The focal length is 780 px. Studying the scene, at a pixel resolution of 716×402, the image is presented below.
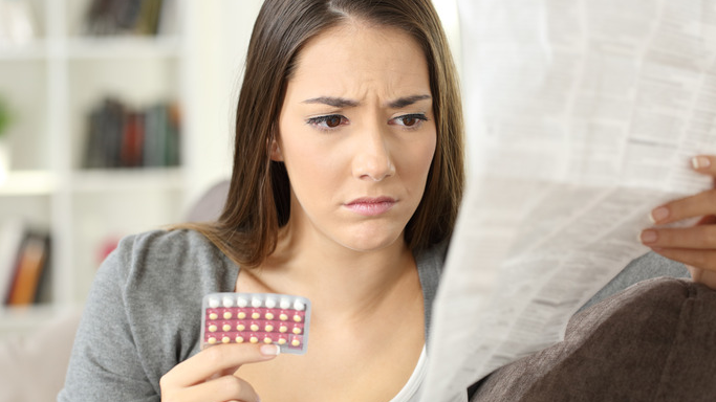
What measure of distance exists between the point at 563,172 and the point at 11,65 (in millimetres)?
3030

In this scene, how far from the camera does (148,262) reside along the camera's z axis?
120cm

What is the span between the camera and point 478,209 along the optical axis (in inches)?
24.7

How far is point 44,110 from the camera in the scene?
127 inches

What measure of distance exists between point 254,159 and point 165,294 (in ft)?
0.79

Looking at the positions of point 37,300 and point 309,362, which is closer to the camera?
point 309,362

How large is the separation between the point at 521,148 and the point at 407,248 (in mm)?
703

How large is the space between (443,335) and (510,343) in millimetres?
141

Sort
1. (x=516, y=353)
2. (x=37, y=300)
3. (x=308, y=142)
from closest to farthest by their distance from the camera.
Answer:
(x=516, y=353), (x=308, y=142), (x=37, y=300)

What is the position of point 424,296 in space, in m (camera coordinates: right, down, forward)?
(0.11, 0.15, 1.24)

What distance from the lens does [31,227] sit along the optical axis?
312 centimetres

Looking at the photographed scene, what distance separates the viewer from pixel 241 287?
1.24m

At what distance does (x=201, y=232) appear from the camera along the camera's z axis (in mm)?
1281

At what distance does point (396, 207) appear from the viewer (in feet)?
3.36

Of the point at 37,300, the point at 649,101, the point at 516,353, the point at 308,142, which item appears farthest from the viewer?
the point at 37,300

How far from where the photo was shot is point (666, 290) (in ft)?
2.64

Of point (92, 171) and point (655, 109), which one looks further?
point (92, 171)

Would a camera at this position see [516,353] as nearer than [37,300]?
Yes

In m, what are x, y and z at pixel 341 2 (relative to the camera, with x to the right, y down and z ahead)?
(-0.02, -0.27, 1.08)

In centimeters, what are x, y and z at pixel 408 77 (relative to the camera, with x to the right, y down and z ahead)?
(7, -16, 103)

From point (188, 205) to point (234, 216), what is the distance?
1922 millimetres

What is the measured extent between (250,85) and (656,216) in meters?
0.64

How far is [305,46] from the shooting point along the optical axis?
107 cm
